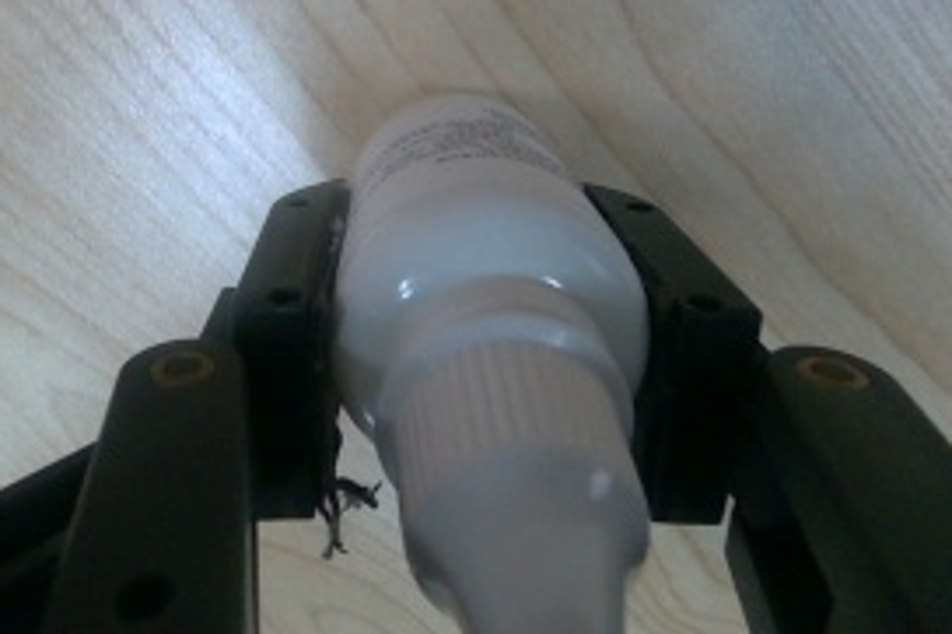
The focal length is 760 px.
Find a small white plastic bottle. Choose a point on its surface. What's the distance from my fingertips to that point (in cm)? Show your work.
Where the fingertips would meet: pixel (443, 257), depth ≈ 11.2 cm
Small white plastic bottle: pixel (484, 302), depth ≈ 6.8 cm
Forward = object depth - fingertip depth = 6.8 - 11.2 = -4.4 cm
Right of the fingertips ≈ 0.0 cm
Down from the fingertips ≈ 0.2 cm
Distance = √(forward² + right² + down²) = √((-4.4)² + 0.0² + 0.2²) = 4.4 cm
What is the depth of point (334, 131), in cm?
11.7
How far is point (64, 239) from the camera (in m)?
0.125
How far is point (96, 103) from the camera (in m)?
0.116
